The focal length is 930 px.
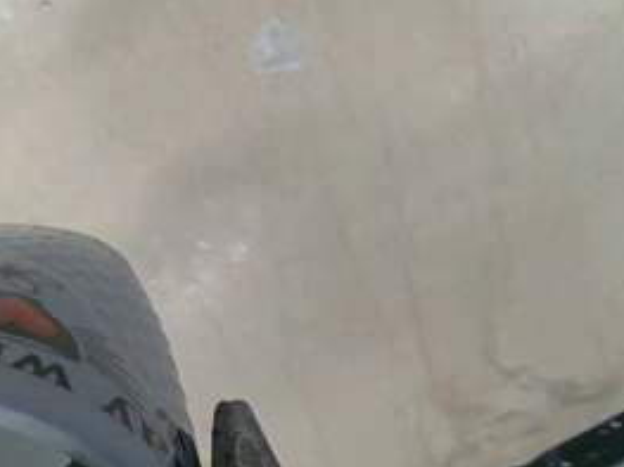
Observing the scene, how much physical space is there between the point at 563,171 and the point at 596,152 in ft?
0.04

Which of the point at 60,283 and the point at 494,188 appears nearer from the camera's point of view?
the point at 60,283

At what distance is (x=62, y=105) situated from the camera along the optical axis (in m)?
0.27

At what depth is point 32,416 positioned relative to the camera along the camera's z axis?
0.10 metres

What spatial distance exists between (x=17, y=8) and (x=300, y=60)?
0.267 feet

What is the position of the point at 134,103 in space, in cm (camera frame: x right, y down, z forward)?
(-5.3, -3.8, 27.0)

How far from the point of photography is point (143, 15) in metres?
0.26

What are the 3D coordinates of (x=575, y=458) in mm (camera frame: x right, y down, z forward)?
(97, 83, 346)

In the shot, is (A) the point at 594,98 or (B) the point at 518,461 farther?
(B) the point at 518,461

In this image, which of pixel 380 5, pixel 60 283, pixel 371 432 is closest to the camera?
pixel 60 283

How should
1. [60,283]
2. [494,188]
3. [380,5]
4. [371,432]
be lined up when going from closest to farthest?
[60,283] → [380,5] → [494,188] → [371,432]

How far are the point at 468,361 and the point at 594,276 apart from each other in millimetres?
50

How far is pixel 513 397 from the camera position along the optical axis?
1.084ft

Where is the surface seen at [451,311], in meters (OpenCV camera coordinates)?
(0.046, 0.026, 0.313)

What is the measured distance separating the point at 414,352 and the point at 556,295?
0.05 m

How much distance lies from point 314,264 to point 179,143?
59 millimetres

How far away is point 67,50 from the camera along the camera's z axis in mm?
262

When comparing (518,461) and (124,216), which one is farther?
(518,461)

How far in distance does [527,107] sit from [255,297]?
4.07 inches

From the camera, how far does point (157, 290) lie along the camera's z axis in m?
0.30

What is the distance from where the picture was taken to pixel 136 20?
0.26 metres

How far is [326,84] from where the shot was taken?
10.84 inches

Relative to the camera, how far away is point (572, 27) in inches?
10.93
